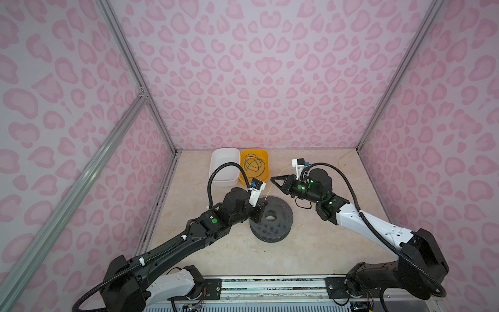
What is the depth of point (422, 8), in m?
0.726
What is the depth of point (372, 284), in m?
0.595
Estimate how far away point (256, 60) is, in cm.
87.3
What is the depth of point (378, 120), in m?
1.066
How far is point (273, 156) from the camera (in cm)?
120.7
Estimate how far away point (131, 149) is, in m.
0.875
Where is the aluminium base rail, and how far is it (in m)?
(261, 294), 0.741 m
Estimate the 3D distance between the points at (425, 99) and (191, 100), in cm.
104.9
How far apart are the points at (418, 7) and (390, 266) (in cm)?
91.5
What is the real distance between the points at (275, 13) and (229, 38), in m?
0.200
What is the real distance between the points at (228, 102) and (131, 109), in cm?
44.3
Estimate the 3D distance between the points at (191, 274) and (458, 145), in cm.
100.9
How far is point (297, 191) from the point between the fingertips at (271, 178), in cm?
12.4
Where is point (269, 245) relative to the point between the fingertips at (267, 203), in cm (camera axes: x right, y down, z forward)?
1.6, 20.5, 9.9
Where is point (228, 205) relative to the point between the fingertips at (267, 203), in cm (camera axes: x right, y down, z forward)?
-12.1, -3.0, -19.6
